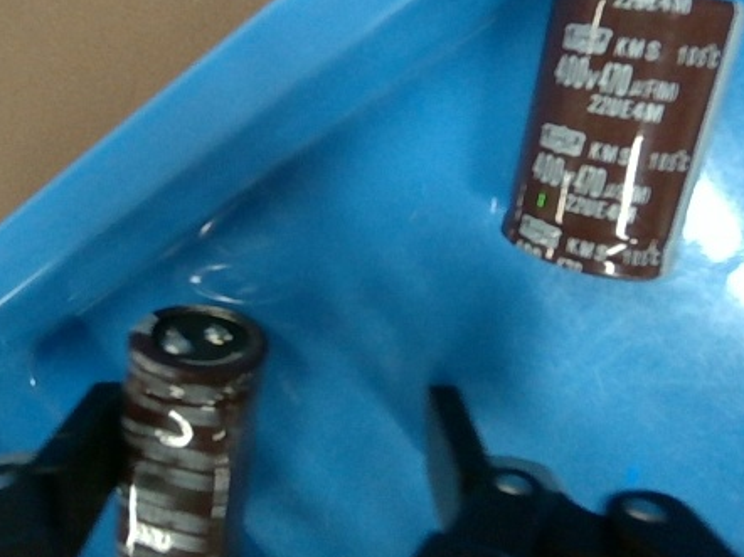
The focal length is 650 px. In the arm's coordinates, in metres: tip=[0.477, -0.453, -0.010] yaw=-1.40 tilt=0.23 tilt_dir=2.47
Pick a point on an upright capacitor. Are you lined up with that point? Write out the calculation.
Upright capacitor: pixel (189, 450)
Where the gripper would land: (274, 432)
Error right in the picture ≈ -0.009 m
Error up in the picture ≈ 0.017 m, ignoring height (the point only appears below the landing spot because of the viewpoint)
Picture right, in the arm's axes = (cos(yaw), sin(yaw)) = (cos(-1.40), sin(-1.40)) = (0.170, -0.985)
Picture up, in the arm's axes = (-sin(yaw), cos(yaw)) = (0.985, 0.170)
Move = error right × picture right + error up × picture up = -0.009 × (0.170, -0.985) + 0.017 × (0.985, 0.170) = (0.015, 0.012) m
Goal = tip + move = (0.477, -0.453) + (0.015, 0.012) = (0.492, -0.441) m
Length of the move = √(0.015² + 0.012²) = 0.019 m
Lined up (within 0.02 m)? 0.019 < 0.02, so yes
